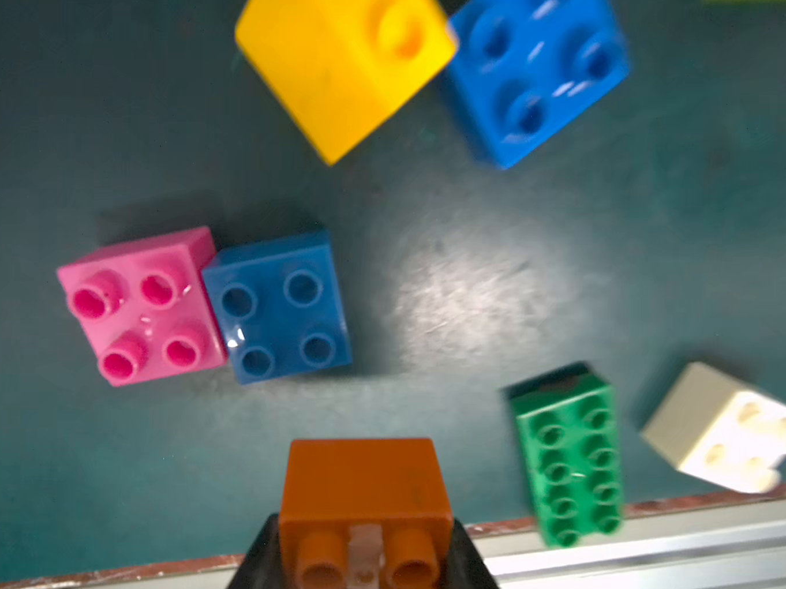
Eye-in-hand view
Input: If y increases upward from the bottom of the image, is the y of the pink brick seen at [138, 301] minus the y of the blue brick seen at [542, 59] negative or positive? Return JSON.
Output: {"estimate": "negative"}
Input: Nudge the blue brick seen at [542, 59] a little leftward in the picture: are the pink brick seen at [138, 301] and the blue brick seen at [542, 59] then closer together or further apart? Return JSON.
Output: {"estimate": "closer together"}
Input: Is the pink brick seen at [138, 301] the wrong answer to 'which is more to the right in this image, the pink brick seen at [138, 301] or the green brick seen at [565, 416]?'
Return JSON.
Output: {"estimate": "yes"}
Input: Stretching a string straight from the camera to each, which of the green brick seen at [565, 416] or the blue brick seen at [542, 59] needs less string? Return JSON.
Output: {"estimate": "the blue brick"}
